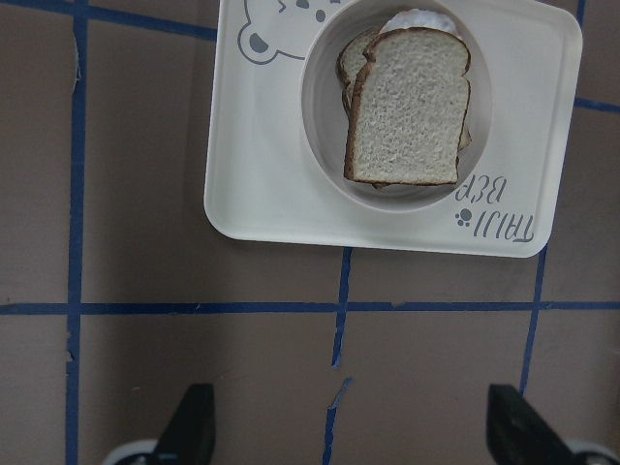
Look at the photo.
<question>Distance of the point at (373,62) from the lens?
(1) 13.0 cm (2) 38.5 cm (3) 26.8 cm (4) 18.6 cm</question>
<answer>2</answer>
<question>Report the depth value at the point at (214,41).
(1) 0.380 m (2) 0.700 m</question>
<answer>1</answer>
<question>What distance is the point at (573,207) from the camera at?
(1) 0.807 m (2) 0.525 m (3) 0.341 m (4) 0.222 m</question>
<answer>2</answer>
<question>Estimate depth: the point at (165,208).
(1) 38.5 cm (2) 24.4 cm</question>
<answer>1</answer>
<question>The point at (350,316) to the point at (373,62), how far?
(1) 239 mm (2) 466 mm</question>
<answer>1</answer>
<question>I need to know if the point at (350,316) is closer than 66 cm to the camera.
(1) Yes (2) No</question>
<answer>1</answer>
